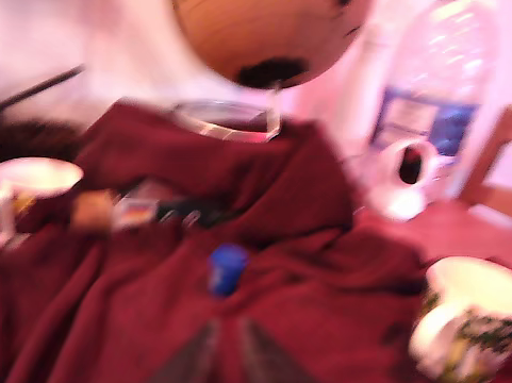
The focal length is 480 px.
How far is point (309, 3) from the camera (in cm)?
52.1
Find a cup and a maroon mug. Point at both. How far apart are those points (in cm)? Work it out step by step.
Cup: pixel (474, 319), depth: about 37.4 cm
Maroon mug: pixel (9, 197), depth: about 44.5 cm
Gap across the image: about 40.2 cm
Depth gap = 44.5 - 37.4 = 7.1 cm
Distance = sqrt(gap across the image^2 + depth gap^2) = sqrt(40.2^2 + 7.1^2) = 40.8 cm
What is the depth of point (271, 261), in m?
0.523
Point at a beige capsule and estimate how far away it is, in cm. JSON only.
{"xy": [92, 211], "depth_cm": 51.3}
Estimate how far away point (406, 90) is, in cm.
76.1
